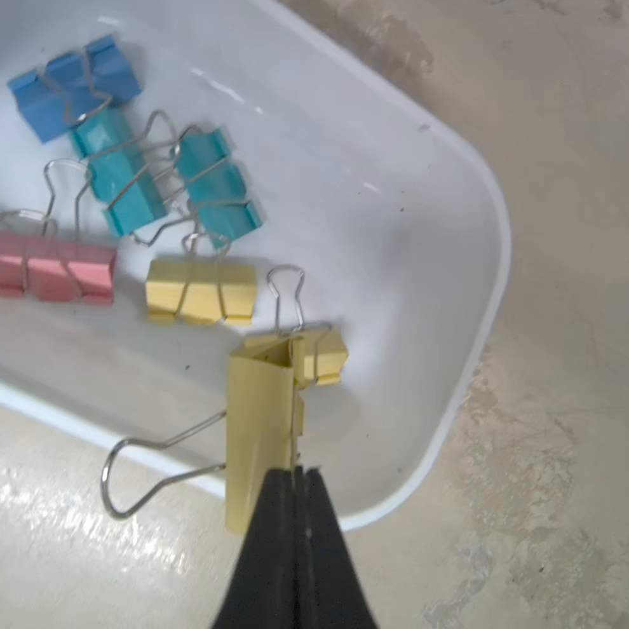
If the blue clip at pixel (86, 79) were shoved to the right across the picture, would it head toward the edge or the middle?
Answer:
The middle
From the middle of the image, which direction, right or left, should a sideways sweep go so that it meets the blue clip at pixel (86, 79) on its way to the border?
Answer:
Left
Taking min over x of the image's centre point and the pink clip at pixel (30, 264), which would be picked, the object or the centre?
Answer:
The object
